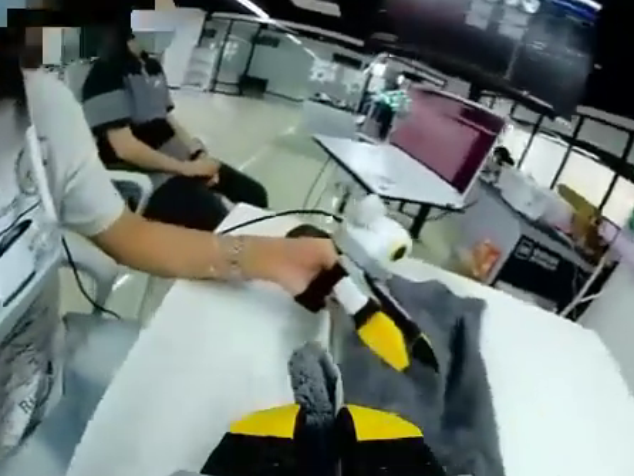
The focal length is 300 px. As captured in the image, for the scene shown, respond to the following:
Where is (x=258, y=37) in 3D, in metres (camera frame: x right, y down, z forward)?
(-1.261, -4.306, 5.289)

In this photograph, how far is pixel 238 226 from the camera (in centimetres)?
53.1

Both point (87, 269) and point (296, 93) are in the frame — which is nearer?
point (87, 269)

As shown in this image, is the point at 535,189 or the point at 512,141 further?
the point at 512,141

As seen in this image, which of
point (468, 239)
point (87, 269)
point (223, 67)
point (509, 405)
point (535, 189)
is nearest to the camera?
point (509, 405)

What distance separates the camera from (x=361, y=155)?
2.409 ft

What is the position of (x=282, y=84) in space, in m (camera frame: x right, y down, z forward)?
(-0.758, -3.339, 5.881)

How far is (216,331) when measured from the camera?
325 millimetres

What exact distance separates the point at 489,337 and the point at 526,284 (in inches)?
77.93

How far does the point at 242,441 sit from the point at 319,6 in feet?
20.477

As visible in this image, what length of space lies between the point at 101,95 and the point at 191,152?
1.361 feet

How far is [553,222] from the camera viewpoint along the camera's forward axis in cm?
184.8

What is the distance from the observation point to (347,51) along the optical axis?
5.584 m

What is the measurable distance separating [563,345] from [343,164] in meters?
0.712

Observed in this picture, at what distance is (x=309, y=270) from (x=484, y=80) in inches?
23.93

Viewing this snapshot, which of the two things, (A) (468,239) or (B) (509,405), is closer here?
(B) (509,405)

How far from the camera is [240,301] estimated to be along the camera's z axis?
1.239 ft

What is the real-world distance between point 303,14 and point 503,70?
6.254 meters

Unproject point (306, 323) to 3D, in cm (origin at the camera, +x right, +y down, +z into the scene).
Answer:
(-1.4, 11.1, 38.1)

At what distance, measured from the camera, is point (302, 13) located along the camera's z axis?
4948 mm

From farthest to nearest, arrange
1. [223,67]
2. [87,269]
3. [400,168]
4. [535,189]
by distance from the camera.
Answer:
[223,67] > [535,189] > [400,168] > [87,269]

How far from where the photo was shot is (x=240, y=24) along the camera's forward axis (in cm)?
507.6

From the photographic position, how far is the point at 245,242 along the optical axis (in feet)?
1.183
